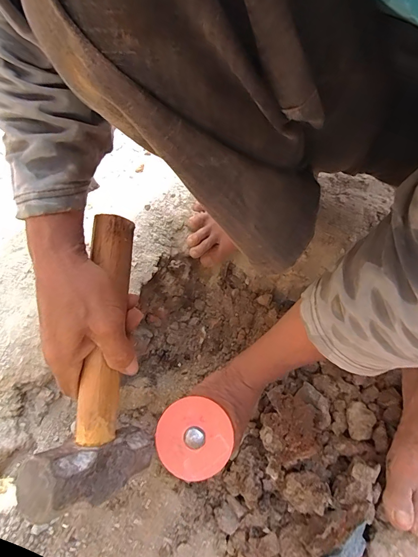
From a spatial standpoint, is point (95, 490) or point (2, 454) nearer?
point (95, 490)

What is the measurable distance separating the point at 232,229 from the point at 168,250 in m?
0.245

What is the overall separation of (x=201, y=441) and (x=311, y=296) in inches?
7.29

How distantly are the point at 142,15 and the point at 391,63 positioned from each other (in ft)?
0.768

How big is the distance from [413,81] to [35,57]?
0.293 meters

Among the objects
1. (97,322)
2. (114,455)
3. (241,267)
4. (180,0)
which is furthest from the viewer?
(241,267)

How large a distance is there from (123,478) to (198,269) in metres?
0.317

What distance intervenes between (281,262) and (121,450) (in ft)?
0.703

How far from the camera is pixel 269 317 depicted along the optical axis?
0.508 meters

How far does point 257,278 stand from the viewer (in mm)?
537

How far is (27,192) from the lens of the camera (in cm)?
25.0

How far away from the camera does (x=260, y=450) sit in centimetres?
43.9

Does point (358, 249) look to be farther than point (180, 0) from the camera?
Yes

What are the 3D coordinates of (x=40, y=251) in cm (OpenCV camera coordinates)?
(-12.8, -2.0, 25.5)

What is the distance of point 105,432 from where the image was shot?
28.7 centimetres

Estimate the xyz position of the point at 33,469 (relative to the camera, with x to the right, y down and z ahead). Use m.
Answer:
(-0.127, 0.139, 0.245)

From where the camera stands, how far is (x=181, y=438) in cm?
34.4

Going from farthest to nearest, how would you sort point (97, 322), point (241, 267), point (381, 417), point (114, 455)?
point (241, 267)
point (381, 417)
point (114, 455)
point (97, 322)

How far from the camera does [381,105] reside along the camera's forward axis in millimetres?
303

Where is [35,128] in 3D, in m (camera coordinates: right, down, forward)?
(-0.127, -0.110, 0.247)

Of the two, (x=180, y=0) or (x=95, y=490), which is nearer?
(x=180, y=0)

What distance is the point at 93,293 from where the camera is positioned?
259 millimetres

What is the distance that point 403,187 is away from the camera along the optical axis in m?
0.233
